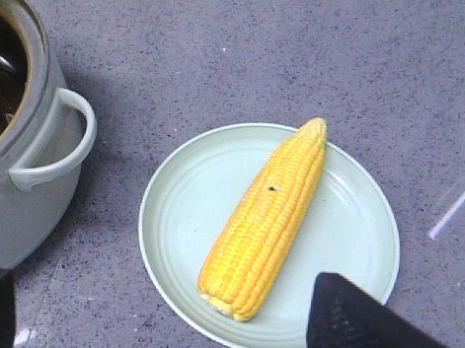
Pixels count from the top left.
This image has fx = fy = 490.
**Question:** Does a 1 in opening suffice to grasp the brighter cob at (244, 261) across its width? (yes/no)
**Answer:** no

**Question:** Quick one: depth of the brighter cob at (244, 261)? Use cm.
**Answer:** 33.8 cm

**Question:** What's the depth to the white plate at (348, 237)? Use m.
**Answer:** 0.391 m

